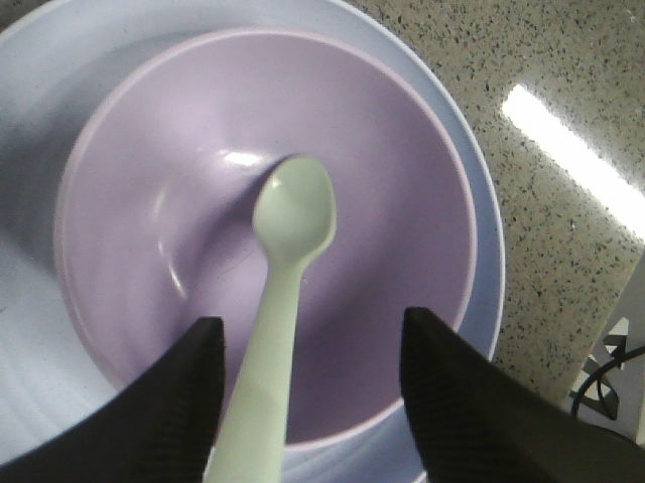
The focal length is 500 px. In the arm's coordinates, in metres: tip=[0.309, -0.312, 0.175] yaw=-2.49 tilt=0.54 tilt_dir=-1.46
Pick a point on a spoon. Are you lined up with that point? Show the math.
Spoon: pixel (294, 213)
Going straight down, the gripper lands at: (278, 325)
Error right in the image ≈ 0.018 m
Error up in the image ≈ 0.039 m
Image right, in the arm's axes = (cos(yaw), sin(yaw)) = (cos(-2.49), sin(-2.49)) = (-0.795, -0.606)
Image up, in the arm's axes = (-sin(yaw), cos(yaw)) = (0.606, -0.795)
Move = error right × image right + error up × image up = 0.018 × (-0.795, -0.606) + 0.039 × (0.606, -0.795) = (0.009, -0.042) m
Target = tip + move = (0.309, -0.312) + (0.009, -0.042) = (0.318, -0.354) m
Distance to move = √(0.009² + (-0.042)²) = 0.043 m
Lined up (within 0.02 m)? 0.043 ≥ 0.02, so no
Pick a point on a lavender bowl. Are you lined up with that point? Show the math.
Lavender bowl: pixel (173, 158)
Going straight down, the gripper lands at: (278, 325)
Error right in the image ≈ -0.030 m
Error up in the image ≈ 0.058 m
Image right, in the arm's axes = (cos(yaw), sin(yaw)) = (cos(-2.49), sin(-2.49)) = (-0.795, -0.606)
Image up, in the arm's axes = (-sin(yaw), cos(yaw)) = (0.606, -0.795)
Move = error right × image right + error up × image up = -0.030 × (-0.795, -0.606) + 0.058 × (0.606, -0.795) = (0.059, -0.028) m
Target = tip + move = (0.309, -0.312) + (0.059, -0.028) = (0.368, -0.340) m
Distance to move = √(0.059² + (-0.028)²) = 0.065 m
Lined up (within 0.02 m)? 0.065 ≥ 0.02, so no
